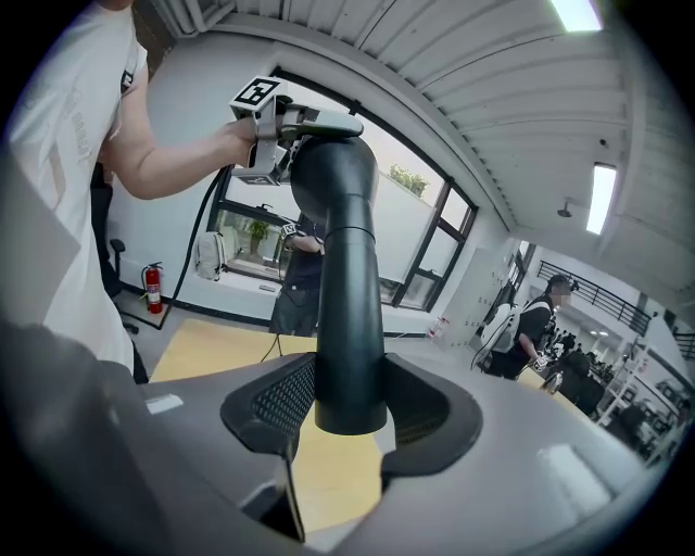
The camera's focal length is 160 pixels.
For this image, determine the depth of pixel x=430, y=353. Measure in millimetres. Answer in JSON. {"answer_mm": 2262}
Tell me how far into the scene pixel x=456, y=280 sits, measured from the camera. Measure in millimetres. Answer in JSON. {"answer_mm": 2578}
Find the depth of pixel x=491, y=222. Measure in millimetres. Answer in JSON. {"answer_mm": 2370}
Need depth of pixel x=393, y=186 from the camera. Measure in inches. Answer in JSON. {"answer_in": 74.1}
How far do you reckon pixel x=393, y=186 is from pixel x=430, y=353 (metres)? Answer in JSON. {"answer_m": 2.479}
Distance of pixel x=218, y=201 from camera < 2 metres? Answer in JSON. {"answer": true}
